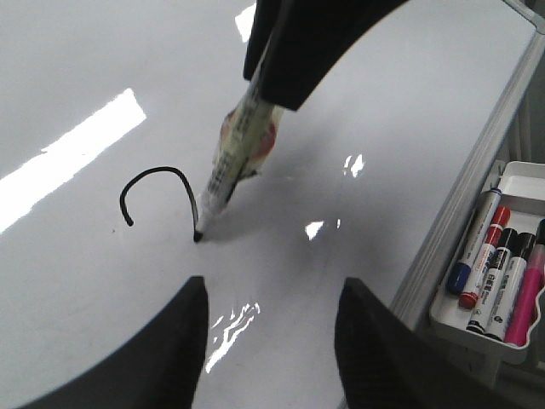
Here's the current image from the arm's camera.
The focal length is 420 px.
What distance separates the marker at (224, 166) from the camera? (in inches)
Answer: 8.3 inches
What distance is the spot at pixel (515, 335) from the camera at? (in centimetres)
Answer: 37.0 centimetres
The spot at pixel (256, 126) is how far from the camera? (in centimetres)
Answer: 19.8 centimetres
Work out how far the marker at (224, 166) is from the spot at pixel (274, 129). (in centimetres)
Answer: 3.1 centimetres
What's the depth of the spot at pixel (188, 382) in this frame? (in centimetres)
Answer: 9.3 centimetres
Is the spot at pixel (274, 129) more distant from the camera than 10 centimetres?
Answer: yep
